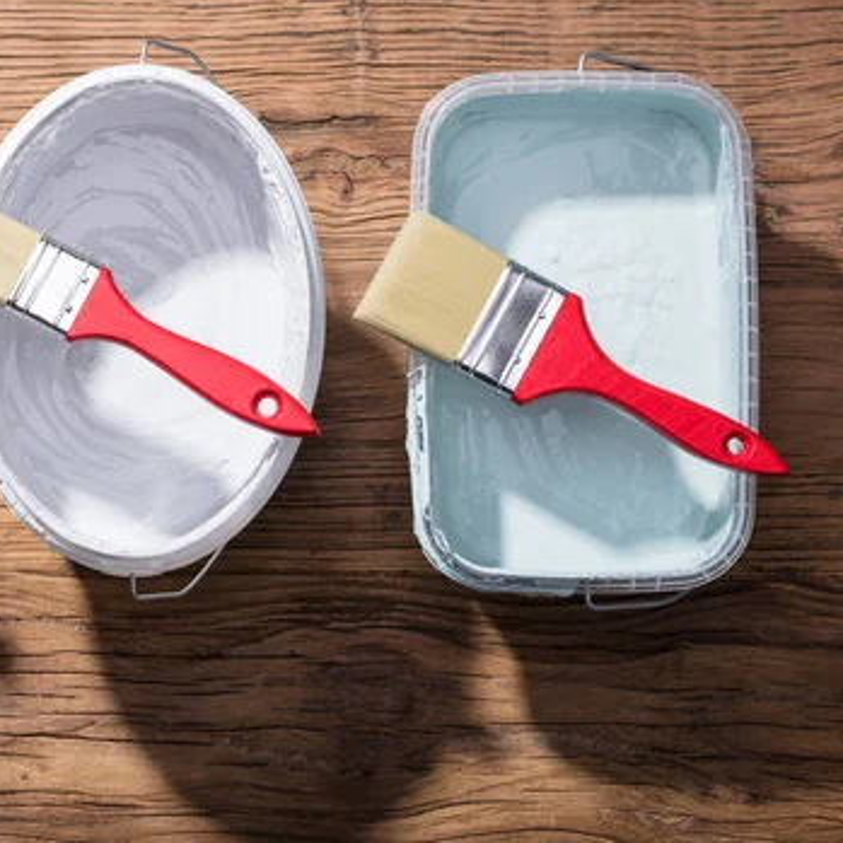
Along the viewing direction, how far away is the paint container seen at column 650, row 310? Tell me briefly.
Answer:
Looks like 1.118 meters.
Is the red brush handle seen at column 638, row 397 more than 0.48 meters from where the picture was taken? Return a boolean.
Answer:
true
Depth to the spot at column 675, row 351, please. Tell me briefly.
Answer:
Roughly 1.117 meters from the viewpoint.
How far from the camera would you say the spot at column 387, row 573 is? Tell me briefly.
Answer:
I'd estimate 1.135 meters.
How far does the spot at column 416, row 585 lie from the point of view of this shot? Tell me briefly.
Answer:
About 1.135 meters from the camera.
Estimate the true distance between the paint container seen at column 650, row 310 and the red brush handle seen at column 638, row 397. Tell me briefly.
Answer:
Just about 0.082 meters.
